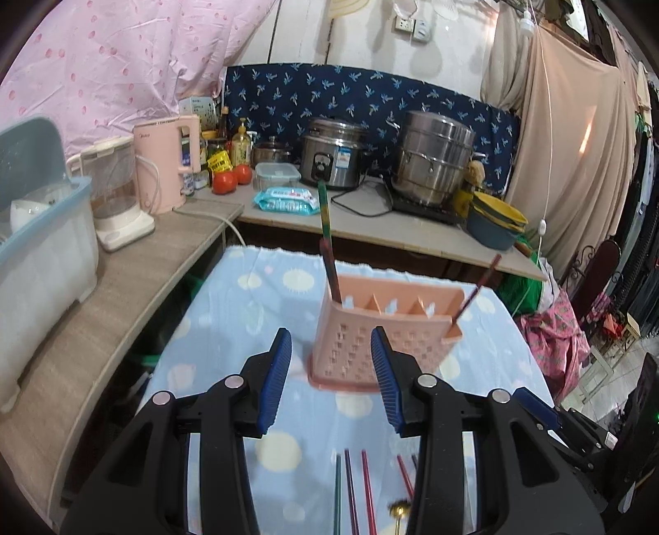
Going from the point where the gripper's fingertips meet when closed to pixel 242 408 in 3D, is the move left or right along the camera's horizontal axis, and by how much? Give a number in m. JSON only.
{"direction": "left", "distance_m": 0.027}

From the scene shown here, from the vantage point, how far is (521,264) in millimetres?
721

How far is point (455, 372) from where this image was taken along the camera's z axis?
358 mm

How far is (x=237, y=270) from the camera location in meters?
0.470

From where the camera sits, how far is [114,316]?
26.9 centimetres

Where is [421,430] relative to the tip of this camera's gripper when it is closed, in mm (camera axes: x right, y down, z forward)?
(28, 16, -68)

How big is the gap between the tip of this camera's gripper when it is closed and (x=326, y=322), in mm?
125

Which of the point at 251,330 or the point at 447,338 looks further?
the point at 251,330

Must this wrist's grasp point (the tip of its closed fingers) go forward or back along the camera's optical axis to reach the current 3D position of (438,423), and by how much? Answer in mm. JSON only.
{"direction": "back", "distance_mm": 74}

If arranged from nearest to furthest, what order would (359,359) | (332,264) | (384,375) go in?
(384,375)
(332,264)
(359,359)

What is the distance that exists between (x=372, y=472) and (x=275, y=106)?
50.57 inches

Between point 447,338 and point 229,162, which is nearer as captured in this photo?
point 447,338

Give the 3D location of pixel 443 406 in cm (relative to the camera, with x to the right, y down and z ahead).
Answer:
(3.4, 4.2, 6.2)

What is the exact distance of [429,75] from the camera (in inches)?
35.65

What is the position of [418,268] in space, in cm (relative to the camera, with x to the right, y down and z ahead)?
(29.9, 0.5, 82.1)

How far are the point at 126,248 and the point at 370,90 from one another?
3.503 ft

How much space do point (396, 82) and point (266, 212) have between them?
82.4 cm

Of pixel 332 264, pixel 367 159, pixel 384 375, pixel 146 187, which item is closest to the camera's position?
pixel 384 375

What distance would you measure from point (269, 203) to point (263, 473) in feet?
2.066

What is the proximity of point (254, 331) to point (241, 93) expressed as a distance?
1.132m

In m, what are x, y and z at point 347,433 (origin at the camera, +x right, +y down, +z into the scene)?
(0.021, 0.202, 0.259)

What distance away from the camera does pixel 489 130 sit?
2.924ft

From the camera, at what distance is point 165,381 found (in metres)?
0.258

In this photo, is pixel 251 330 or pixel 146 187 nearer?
pixel 251 330

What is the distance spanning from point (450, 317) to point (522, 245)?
866 millimetres

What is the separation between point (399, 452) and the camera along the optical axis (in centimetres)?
24.2

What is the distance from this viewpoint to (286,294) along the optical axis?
0.441 meters
